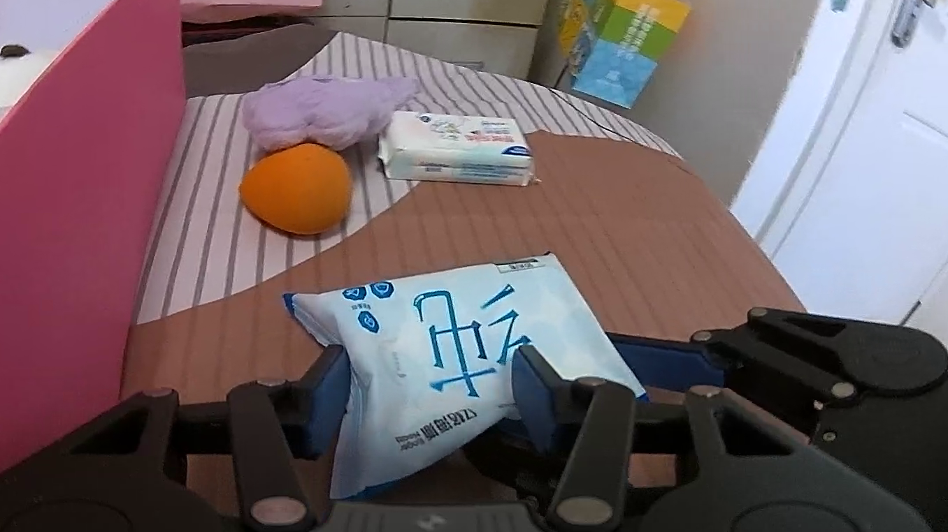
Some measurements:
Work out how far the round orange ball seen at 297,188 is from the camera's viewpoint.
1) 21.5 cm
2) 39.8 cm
1) 21.5 cm
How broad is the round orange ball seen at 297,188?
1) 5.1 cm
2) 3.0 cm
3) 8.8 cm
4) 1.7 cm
1) 5.1 cm
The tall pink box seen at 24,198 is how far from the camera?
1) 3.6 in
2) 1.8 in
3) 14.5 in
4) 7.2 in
1) 3.6 in
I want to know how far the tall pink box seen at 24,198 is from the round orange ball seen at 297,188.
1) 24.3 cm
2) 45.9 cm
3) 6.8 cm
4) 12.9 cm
4) 12.9 cm
